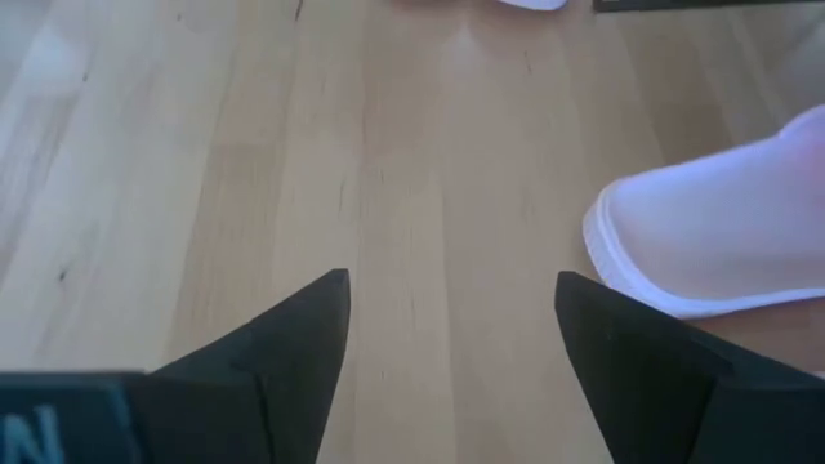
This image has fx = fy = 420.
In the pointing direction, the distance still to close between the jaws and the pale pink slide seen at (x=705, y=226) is 4.3 in.
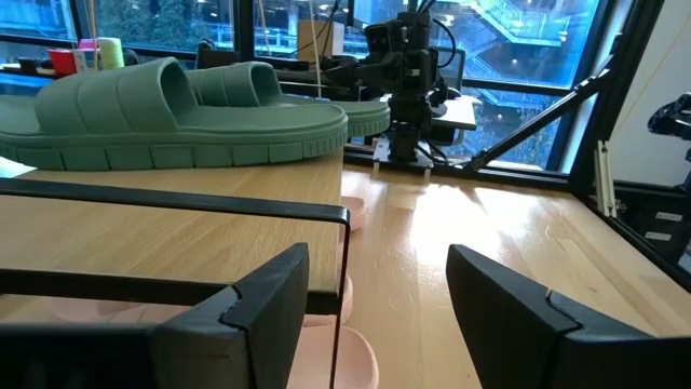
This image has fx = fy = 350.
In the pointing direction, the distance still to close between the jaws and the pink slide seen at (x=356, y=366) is 4.9 in.
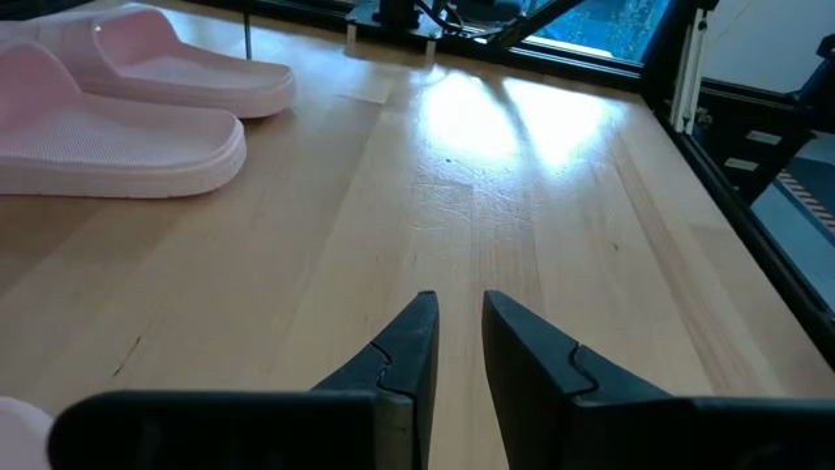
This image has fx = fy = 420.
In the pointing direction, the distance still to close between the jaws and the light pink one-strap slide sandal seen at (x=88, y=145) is 7.3 in.
